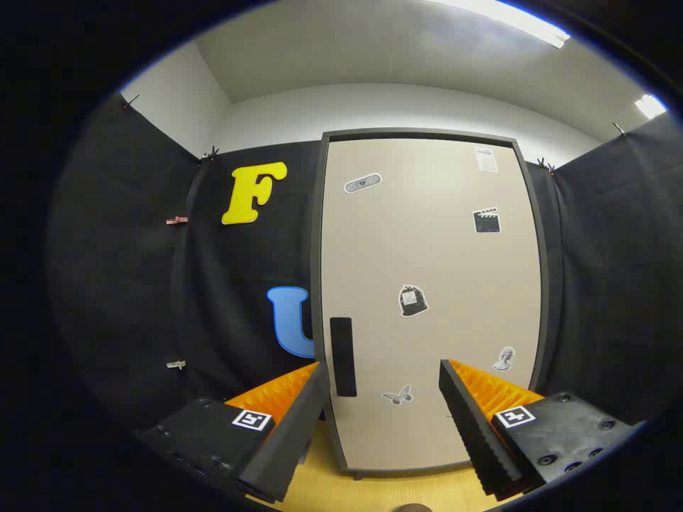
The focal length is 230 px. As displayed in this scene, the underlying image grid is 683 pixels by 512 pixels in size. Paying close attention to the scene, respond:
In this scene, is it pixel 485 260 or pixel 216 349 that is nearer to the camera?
pixel 485 260

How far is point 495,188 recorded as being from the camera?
29.0 centimetres

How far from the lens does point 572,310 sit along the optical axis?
1.999 ft

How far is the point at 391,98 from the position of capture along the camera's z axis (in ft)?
3.250

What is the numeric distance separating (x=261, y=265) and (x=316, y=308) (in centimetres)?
52.0

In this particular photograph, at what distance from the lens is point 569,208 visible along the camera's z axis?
66.4 cm

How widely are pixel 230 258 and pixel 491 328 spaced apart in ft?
2.678

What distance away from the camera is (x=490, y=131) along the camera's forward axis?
0.929 meters

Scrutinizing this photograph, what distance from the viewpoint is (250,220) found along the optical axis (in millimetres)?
809

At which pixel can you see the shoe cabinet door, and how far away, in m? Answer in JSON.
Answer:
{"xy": [423, 298], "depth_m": 0.289}

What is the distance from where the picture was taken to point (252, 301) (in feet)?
2.471

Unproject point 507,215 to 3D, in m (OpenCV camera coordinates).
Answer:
(0.243, -0.075, 0.279)

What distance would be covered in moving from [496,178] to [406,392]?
404mm

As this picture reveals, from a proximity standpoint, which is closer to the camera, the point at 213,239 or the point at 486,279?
the point at 486,279

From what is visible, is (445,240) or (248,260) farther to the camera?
(248,260)

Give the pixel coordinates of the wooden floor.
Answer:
(380, 491)

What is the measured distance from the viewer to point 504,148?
0.298 metres

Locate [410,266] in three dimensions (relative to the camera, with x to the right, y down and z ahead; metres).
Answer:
(0.091, 0.016, 0.300)

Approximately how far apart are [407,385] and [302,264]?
1.848 ft
